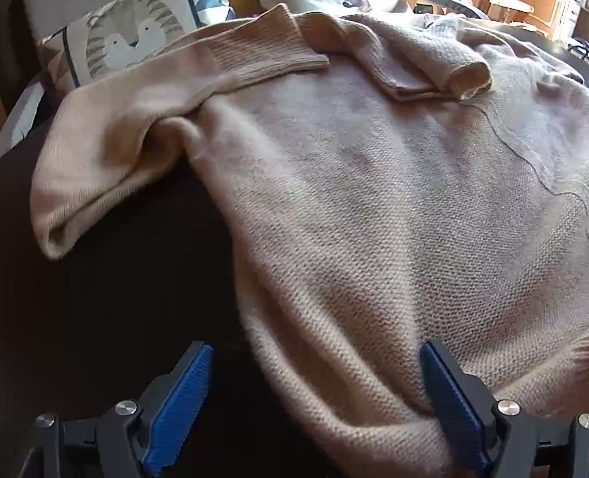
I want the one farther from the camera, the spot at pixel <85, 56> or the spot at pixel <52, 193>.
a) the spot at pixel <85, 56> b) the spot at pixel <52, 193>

a) the spot at pixel <85, 56>

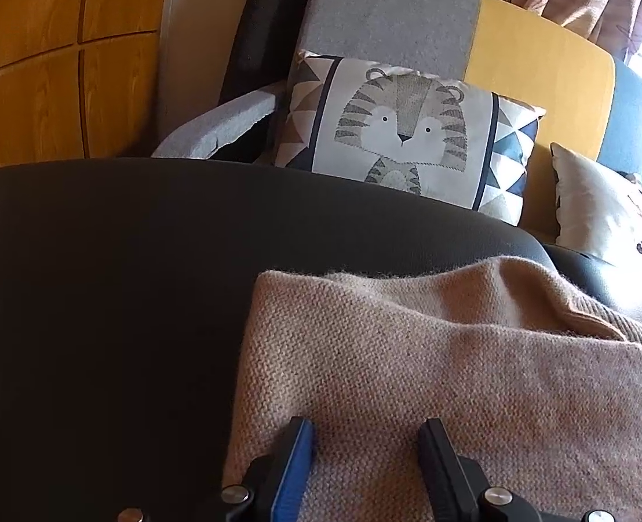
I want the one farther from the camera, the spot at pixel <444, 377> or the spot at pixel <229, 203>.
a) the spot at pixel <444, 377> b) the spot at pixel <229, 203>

b) the spot at pixel <229, 203>

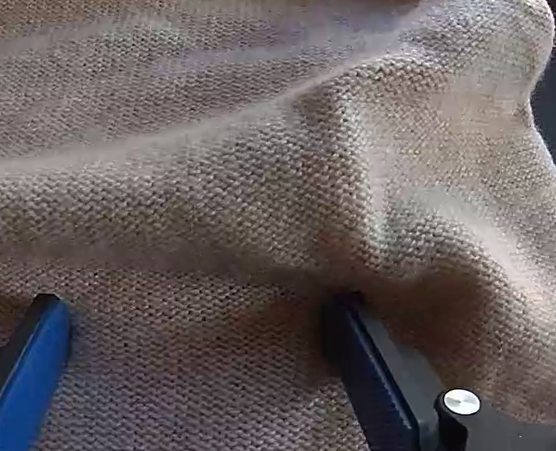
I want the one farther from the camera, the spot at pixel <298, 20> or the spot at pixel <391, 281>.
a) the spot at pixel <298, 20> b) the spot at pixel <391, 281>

a) the spot at pixel <298, 20>

